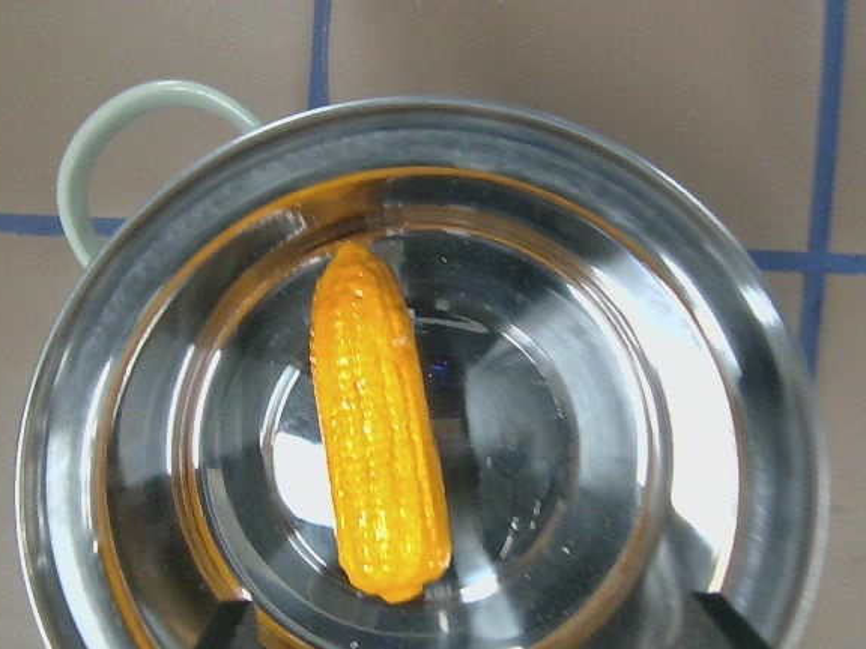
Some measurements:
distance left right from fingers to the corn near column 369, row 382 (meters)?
0.029 meters to the left.

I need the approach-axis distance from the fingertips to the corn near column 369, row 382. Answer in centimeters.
10.8 centimeters.

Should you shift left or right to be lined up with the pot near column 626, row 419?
Right.

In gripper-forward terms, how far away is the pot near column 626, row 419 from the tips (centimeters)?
13.2 centimeters.

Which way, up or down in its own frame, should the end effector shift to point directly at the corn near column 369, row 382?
Up.

